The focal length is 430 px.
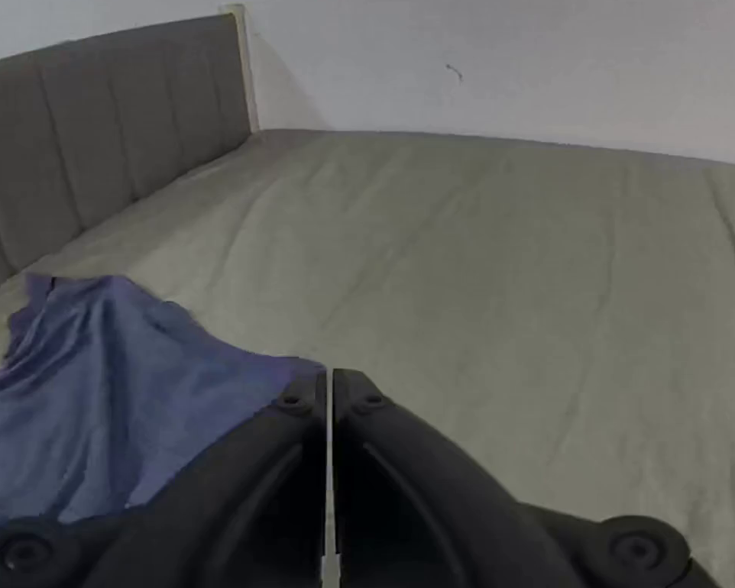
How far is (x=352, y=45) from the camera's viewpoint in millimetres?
975

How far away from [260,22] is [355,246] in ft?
2.69

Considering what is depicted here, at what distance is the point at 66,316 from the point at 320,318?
0.33 metres

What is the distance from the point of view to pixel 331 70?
103.4 centimetres

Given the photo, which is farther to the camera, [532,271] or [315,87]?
[315,87]

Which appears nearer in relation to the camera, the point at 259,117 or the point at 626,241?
the point at 626,241

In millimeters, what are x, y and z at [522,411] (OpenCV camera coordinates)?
(141, 111, 380)

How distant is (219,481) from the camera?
7.1 centimetres

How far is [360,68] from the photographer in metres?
1.01

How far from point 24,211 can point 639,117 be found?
130.0 cm

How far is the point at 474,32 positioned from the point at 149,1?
103.8cm

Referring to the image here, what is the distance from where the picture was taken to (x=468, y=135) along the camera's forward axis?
1.03 m

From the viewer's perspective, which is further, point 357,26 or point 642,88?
point 357,26

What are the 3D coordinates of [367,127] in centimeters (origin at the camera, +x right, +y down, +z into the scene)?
(0.3, -44.5, 110.4)

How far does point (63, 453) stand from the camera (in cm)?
33.2

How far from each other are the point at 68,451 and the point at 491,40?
1.08 meters

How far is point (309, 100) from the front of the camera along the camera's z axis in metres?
1.11

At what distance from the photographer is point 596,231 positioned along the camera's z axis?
0.61 metres

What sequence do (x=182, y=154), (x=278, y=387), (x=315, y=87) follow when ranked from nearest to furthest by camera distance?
(x=278, y=387), (x=182, y=154), (x=315, y=87)

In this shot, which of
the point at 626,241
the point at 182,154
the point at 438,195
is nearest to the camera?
the point at 626,241

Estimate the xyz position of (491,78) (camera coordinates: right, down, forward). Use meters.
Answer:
(0.309, -0.500, 0.923)

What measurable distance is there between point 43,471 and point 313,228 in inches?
19.64

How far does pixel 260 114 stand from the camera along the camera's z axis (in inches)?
46.46
